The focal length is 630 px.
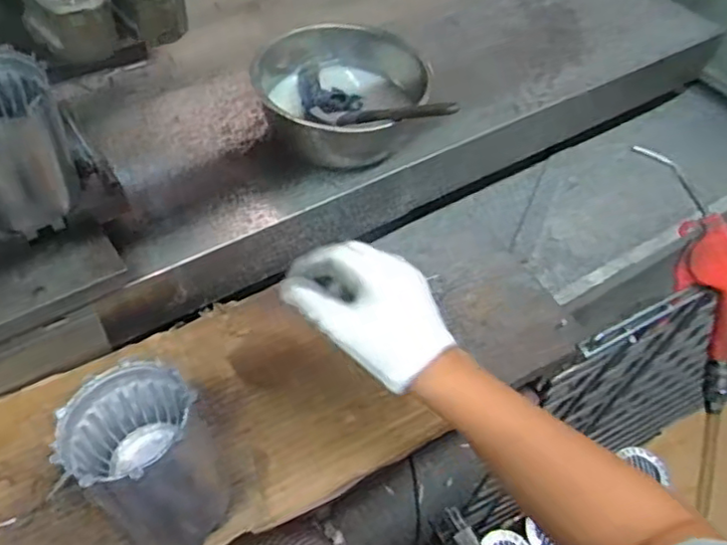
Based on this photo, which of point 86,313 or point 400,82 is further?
point 400,82

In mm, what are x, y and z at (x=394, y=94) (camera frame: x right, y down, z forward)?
(35, -202, 722)

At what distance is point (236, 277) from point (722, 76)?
2.894 feet

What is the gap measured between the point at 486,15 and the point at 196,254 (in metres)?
0.554

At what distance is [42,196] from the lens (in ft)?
1.665

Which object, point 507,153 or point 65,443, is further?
point 507,153

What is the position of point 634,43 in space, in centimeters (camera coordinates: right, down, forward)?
(37.3, -31.7, 89.7)

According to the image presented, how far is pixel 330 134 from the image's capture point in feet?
2.102

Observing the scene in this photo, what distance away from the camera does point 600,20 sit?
0.942 meters

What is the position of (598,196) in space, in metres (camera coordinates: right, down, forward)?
(0.336, -0.109, 0.929)

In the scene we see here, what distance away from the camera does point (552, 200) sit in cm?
88.9

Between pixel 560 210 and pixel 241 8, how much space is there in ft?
2.098

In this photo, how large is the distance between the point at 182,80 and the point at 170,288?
0.495m

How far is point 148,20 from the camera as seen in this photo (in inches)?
11.51

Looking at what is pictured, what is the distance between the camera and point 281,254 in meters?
0.667

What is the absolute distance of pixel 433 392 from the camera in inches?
17.64

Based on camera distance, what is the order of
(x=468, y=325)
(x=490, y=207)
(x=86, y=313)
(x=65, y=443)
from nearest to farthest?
(x=65, y=443), (x=86, y=313), (x=468, y=325), (x=490, y=207)

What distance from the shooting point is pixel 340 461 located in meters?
0.540

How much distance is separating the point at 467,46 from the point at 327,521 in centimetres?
92.5

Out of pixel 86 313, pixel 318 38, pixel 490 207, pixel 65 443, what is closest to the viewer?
pixel 65 443

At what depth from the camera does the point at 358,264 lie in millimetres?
445

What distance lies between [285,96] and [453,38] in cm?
34.8

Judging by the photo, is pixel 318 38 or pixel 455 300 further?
pixel 318 38
